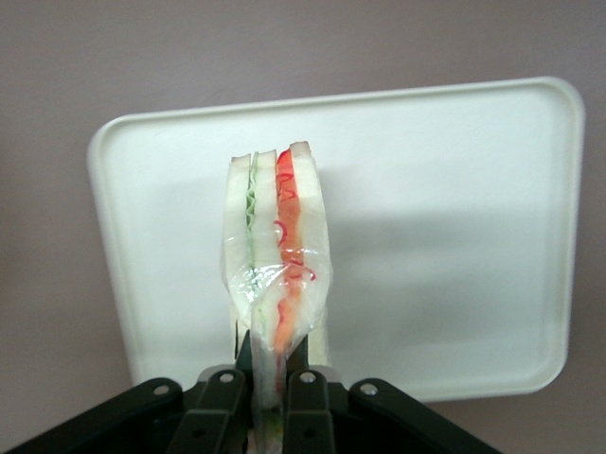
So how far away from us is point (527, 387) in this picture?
Approximately 13.0in
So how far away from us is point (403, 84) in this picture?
Approximately 11.0in
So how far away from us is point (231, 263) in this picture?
Approximately 5.6in
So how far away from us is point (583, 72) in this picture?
Approximately 10.9in
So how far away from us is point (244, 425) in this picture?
Approximately 4.6in
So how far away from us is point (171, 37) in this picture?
Approximately 10.9in
